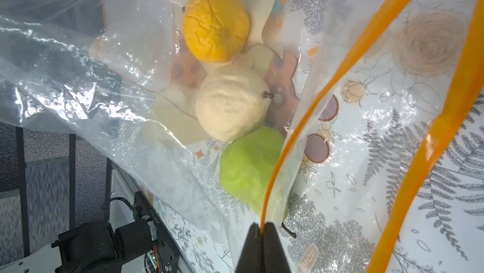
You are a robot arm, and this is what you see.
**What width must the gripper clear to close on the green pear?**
For the green pear, the width is 4.7 cm.

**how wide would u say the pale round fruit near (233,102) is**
To fit around the pale round fruit near (233,102), the fingers should spread 6.4 cm.

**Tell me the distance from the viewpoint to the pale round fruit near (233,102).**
The camera sees the pale round fruit near (233,102) at a depth of 19.5 cm.

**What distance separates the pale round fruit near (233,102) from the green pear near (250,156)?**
The direct distance between the pale round fruit near (233,102) and the green pear near (250,156) works out to 4.7 cm.

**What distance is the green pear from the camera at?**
The z-distance from the camera to the green pear is 19.3 cm.

